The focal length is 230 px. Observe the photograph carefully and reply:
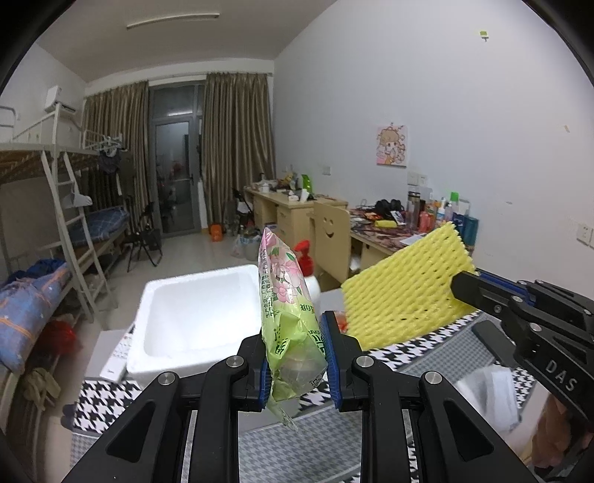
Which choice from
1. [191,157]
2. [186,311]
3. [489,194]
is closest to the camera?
[186,311]

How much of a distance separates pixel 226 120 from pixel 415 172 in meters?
3.067

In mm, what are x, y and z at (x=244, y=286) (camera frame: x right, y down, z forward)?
(-80, 41, 332)

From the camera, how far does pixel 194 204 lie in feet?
11.348

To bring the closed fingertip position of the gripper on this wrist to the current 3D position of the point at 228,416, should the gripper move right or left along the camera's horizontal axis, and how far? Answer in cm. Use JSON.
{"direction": "left", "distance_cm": 2.0}

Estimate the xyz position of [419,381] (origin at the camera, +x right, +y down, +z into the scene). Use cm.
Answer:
(4.5, 4.6, 6.8)

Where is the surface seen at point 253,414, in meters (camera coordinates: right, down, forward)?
(-0.054, 0.188, 0.226)

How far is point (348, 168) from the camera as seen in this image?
75.60 inches

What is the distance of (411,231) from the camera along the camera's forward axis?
3.722 ft

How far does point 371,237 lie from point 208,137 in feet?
10.555

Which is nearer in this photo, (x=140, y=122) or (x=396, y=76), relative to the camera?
(x=396, y=76)

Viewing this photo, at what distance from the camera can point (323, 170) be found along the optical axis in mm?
2307

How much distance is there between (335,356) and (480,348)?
0.479 metres

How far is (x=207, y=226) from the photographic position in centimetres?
360.3

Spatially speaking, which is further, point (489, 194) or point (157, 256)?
point (157, 256)

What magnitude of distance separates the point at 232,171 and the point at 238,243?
1537 mm

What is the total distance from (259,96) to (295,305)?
408.7 centimetres

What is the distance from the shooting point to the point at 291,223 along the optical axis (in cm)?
189.2

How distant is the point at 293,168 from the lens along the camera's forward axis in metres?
2.981

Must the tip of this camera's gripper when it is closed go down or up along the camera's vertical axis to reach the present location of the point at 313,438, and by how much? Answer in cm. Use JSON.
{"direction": "down", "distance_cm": 20.2}

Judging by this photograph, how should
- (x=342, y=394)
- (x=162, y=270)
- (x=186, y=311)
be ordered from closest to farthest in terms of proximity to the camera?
(x=342, y=394) → (x=186, y=311) → (x=162, y=270)

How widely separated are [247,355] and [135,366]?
0.153 m

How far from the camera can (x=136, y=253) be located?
269.0 cm

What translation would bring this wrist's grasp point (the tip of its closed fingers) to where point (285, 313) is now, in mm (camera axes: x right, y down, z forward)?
(-5, -13, -40)

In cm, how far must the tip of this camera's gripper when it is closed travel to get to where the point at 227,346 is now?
9.8

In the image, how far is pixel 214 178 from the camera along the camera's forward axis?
329.8 cm
